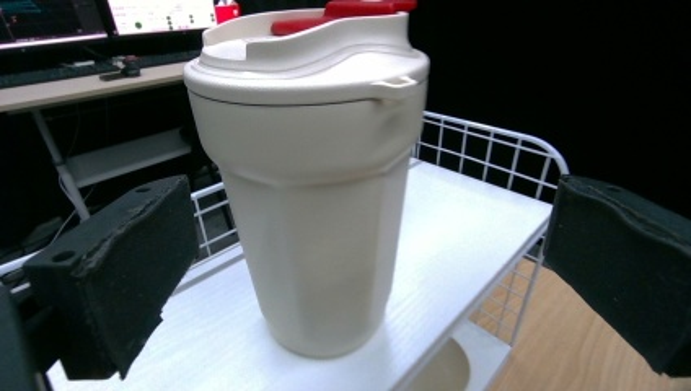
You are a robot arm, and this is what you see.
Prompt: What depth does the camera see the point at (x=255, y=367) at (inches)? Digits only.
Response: 7.0

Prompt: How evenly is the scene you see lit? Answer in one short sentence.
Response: The lighting is uneven, with a bright white shelf in the middle and a very dark background.

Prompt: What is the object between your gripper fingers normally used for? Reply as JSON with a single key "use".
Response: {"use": "holding and drinking beverages"}

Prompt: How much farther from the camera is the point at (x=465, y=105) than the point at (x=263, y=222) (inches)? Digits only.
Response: 22.1

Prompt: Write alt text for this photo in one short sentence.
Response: A cream-colored lidded cup with a red stopper stands on a white shelf between two black gripper fingers.

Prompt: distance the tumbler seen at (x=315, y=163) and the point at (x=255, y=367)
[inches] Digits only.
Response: 4.8

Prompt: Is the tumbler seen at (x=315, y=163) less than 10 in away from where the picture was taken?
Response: Yep

